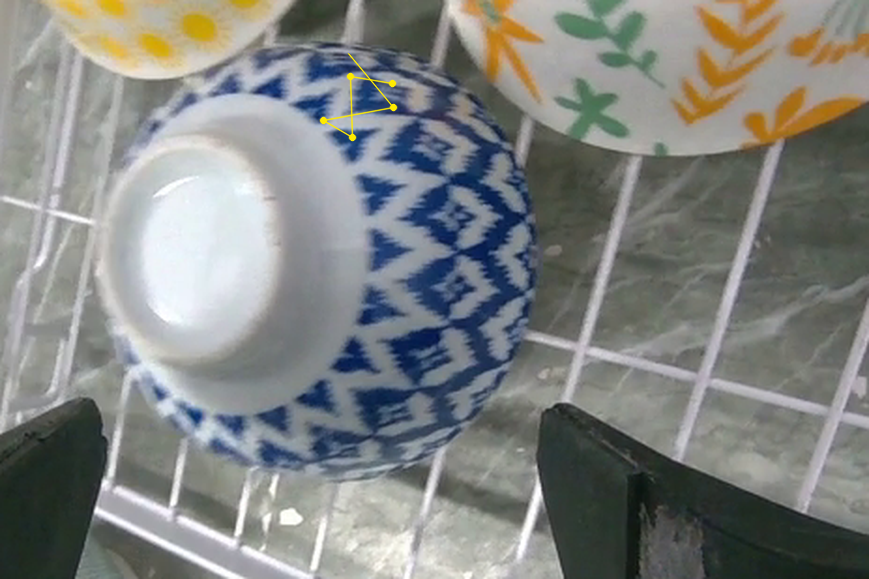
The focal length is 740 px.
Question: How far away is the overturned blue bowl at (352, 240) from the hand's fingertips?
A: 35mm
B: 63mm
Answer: A

